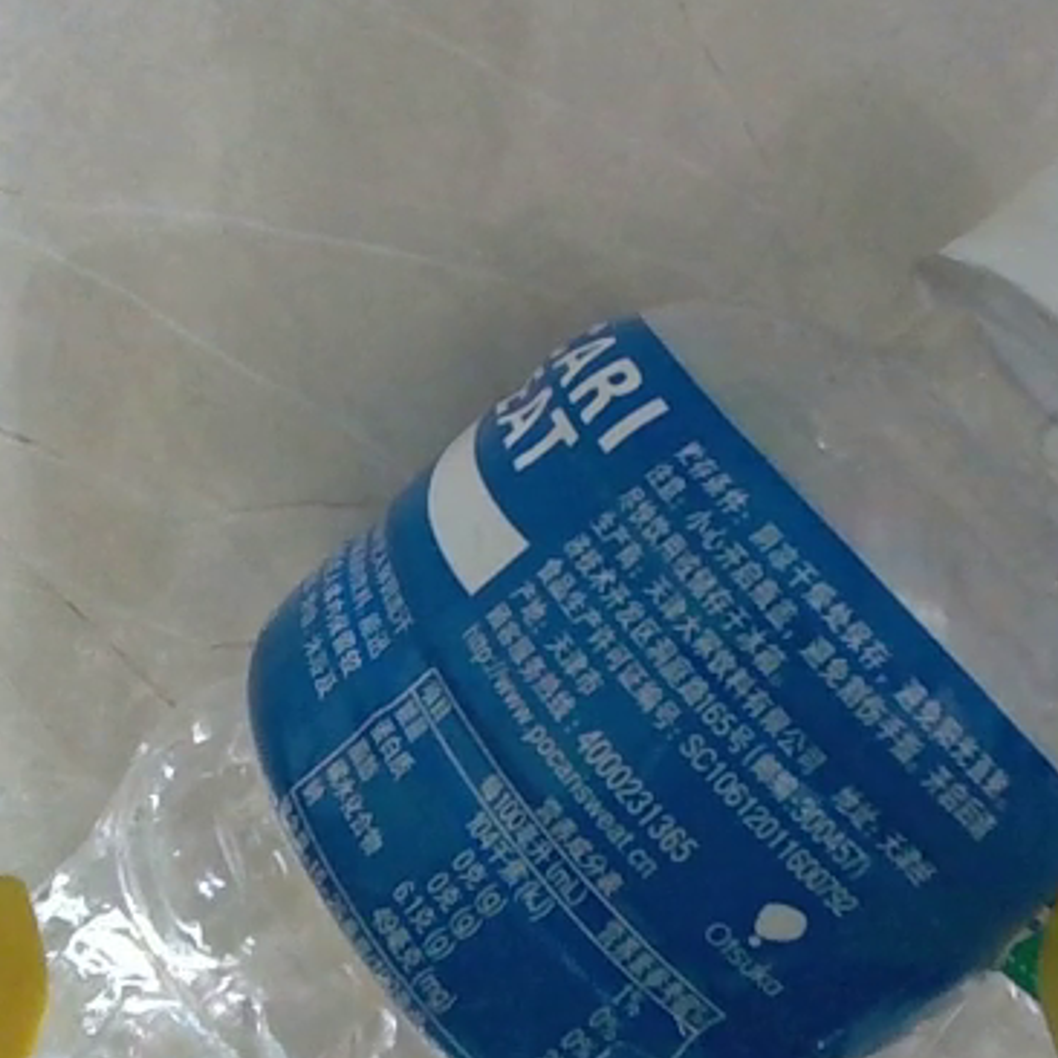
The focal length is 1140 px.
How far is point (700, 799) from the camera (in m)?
0.074
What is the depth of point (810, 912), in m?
0.074
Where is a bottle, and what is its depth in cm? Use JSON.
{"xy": [698, 724], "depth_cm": 7.5}
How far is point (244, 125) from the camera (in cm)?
11.1
